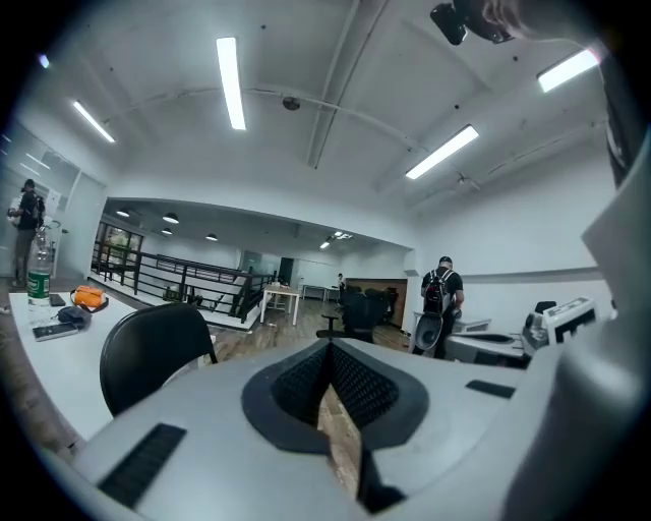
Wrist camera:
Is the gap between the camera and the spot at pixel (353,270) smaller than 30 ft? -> Yes
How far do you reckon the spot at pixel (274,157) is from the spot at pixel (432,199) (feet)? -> 12.5 ft
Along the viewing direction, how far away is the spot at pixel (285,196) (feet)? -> 9.7 ft
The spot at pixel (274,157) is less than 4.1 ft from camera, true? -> No
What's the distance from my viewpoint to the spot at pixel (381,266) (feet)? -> 17.3 ft
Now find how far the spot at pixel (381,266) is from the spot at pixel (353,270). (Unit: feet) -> 3.8 ft
